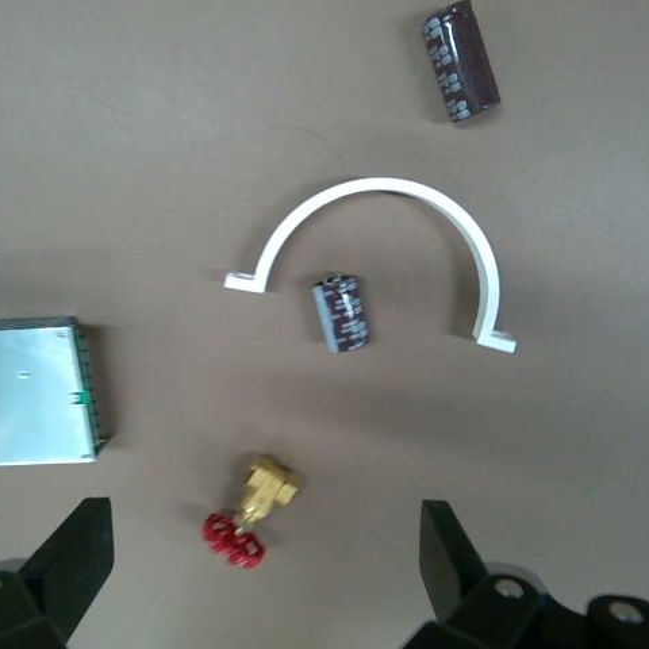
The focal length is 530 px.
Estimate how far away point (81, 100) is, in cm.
33.7
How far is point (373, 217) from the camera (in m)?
0.35
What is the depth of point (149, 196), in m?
0.35
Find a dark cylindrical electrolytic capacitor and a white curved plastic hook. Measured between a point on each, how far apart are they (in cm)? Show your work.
Dark cylindrical electrolytic capacitor: pixel (452, 34), depth ≈ 30.1 cm
White curved plastic hook: pixel (254, 283), depth ≈ 34.1 cm
Offset in the image plane ≈ 18.3 cm
Depth offset = 34.1 − 30.1 = 4.0 cm
Distance = √(offset in the image plane² + depth offset²) = √(18.3² + 4.0²) = 18.7 cm
